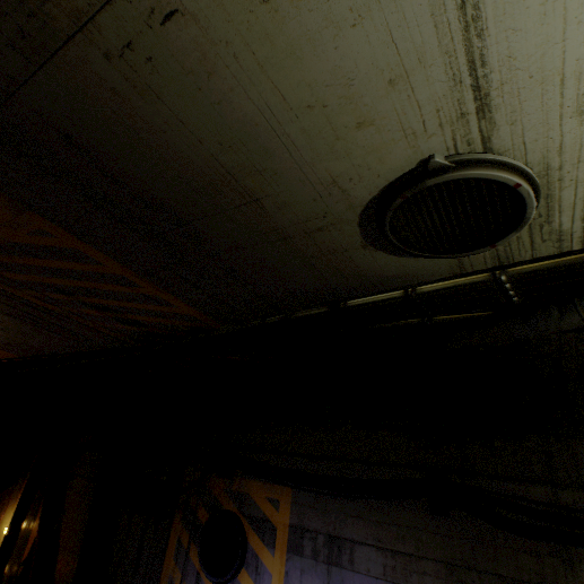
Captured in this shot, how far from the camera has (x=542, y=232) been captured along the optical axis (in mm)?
2269

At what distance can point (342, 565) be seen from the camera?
447 centimetres

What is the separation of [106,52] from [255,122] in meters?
0.72

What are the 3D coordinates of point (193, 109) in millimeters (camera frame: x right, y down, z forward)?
(-486, -903, 1683)

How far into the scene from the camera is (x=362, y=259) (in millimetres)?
2726

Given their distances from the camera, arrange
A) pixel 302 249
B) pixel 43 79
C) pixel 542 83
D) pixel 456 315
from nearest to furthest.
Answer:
1. pixel 542 83
2. pixel 43 79
3. pixel 302 249
4. pixel 456 315

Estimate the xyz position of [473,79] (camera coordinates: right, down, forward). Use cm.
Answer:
(73, -87, 147)

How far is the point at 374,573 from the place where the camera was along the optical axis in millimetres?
4295

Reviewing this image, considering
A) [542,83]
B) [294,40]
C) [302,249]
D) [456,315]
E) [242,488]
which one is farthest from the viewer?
[242,488]

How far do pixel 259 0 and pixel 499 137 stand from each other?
47.8 inches

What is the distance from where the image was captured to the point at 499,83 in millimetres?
1474

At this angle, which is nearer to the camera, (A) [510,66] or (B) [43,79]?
(A) [510,66]

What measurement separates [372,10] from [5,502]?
11437 mm

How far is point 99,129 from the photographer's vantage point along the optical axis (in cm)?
184

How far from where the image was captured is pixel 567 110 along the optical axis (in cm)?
156

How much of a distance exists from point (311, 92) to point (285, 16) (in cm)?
32

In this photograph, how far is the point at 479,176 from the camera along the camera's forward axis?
1.81 m

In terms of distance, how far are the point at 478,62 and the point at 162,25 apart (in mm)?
1256

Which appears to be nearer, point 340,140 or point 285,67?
point 285,67

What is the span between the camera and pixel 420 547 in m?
4.20

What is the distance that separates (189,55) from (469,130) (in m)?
1.30

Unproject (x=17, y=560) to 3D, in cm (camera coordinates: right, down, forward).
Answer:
(-550, 532, 716)

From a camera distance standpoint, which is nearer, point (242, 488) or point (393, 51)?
point (393, 51)
